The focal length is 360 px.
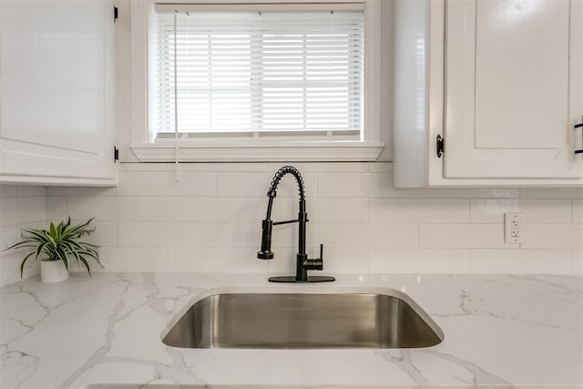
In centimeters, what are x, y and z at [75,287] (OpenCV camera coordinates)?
(-74, 32, 121)

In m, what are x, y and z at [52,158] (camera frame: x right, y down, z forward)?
(-0.64, -0.09, 0.95)

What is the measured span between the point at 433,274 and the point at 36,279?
1.49 metres

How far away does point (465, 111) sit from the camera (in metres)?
1.04

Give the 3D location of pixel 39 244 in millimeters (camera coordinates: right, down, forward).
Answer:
(-924, 184, 1305)

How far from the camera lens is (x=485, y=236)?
4.54 feet

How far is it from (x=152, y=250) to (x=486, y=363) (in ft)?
3.89

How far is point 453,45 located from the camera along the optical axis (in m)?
1.03

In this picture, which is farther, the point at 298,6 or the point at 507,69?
the point at 298,6

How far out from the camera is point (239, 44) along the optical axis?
1.49 m

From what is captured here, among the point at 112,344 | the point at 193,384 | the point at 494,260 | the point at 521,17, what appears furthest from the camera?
the point at 494,260

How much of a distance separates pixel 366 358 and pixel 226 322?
65 centimetres

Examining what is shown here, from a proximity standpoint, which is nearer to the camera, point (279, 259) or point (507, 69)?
point (507, 69)

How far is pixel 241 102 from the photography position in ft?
4.94

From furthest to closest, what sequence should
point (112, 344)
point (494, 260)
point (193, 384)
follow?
1. point (494, 260)
2. point (112, 344)
3. point (193, 384)

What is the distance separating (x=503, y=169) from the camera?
1.05 m

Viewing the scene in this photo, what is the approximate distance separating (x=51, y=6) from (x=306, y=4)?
0.89 metres

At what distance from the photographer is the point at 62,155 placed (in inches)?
39.4

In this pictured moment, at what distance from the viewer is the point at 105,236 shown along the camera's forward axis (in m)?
1.42

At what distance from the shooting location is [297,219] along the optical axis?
1.39m

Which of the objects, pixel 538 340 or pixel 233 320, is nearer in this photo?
pixel 538 340

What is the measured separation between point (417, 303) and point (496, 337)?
0.27m

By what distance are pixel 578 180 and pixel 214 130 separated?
4.22ft
